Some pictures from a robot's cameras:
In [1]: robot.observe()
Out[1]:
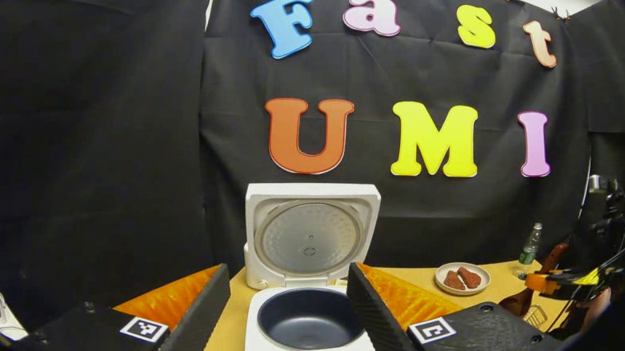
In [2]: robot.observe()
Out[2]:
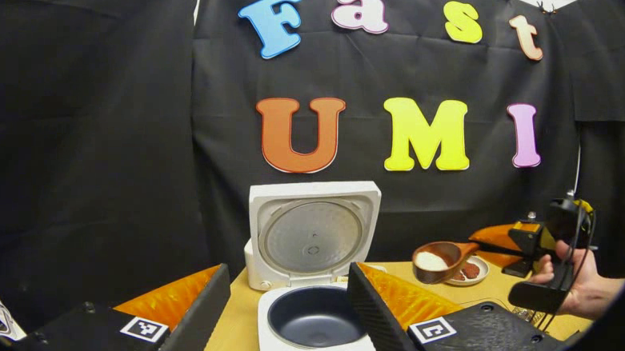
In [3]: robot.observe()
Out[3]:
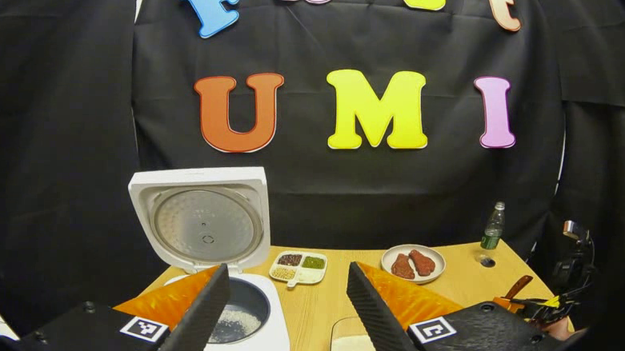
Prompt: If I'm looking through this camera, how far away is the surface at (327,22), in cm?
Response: approximately 71.3cm

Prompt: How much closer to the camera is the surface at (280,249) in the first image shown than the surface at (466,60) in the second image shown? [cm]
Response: 31.4cm

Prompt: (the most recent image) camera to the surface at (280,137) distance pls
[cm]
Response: approximately 83.0cm

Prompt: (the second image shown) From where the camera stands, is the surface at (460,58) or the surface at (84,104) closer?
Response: the surface at (84,104)

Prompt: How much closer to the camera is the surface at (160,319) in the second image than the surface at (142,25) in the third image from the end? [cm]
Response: 48.6cm

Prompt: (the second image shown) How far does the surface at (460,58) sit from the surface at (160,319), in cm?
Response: approximately 111.3cm

